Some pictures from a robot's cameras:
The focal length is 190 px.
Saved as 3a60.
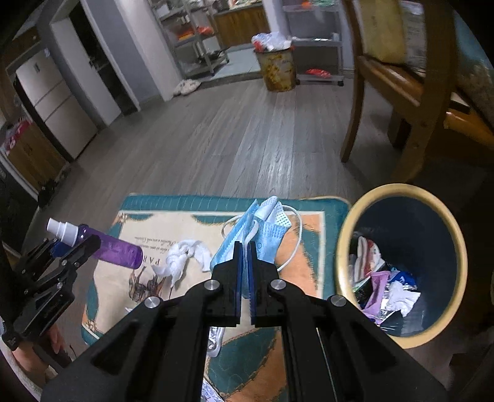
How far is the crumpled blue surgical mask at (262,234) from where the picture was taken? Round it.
About 15 cm.
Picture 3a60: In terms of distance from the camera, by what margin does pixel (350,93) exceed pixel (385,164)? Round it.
About 32 cm.
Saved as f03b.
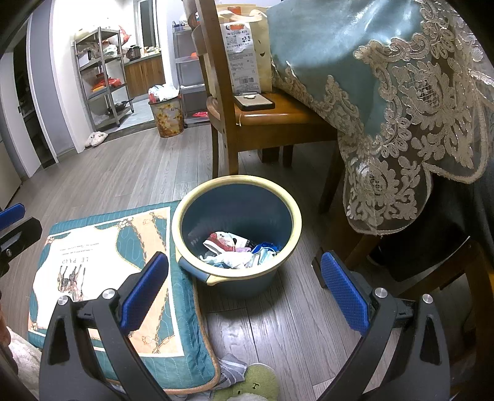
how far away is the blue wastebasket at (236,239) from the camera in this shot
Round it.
About 55 cm.
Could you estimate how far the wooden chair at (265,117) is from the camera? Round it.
About 38 cm.
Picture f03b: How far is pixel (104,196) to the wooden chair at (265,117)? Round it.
About 95 cm.
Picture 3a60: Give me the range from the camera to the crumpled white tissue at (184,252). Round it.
About 29 cm.
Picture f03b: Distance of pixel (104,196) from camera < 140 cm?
Yes.
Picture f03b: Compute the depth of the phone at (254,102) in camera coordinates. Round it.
About 41 cm.
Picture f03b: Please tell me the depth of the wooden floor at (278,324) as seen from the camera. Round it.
About 44 cm.
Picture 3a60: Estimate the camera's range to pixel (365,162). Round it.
About 60 cm.
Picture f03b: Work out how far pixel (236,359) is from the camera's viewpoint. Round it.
About 31 cm.
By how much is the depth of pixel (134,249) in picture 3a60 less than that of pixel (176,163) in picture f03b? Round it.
82 cm.
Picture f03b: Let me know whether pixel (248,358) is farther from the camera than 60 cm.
No.
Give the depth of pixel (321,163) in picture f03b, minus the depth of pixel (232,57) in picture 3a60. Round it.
-109 cm.
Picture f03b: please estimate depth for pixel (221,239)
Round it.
About 52 cm.
